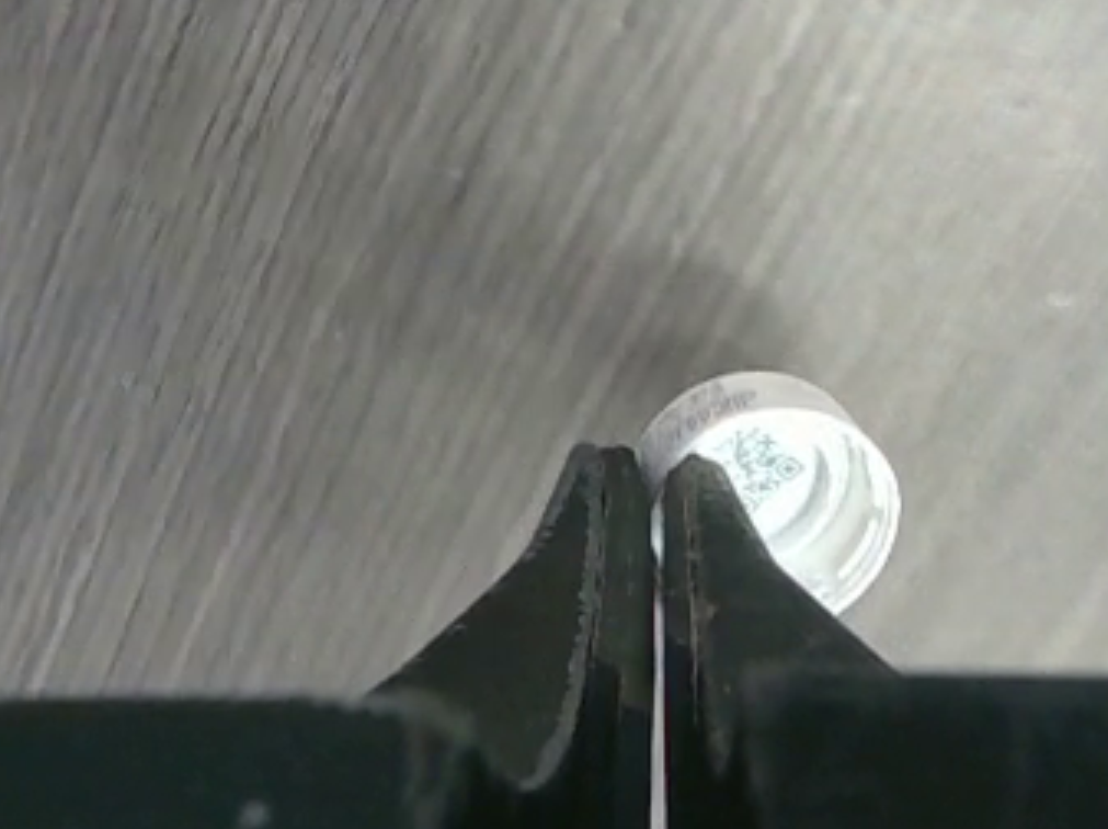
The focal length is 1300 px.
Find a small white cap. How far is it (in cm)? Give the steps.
Position in the image: (813, 478)
Edges: (678, 400), (890, 544)
Apparent span = sqrt((890 - 678)^2 + (544 - 400)^2) = 256 px
True span ≈ 3.3 cm
Depth = focal length * true span / apparent span = 1300 * 3.3 / 256 = 16.8 cm
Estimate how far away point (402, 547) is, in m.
0.178
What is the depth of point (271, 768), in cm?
4.0
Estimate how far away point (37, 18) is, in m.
0.145
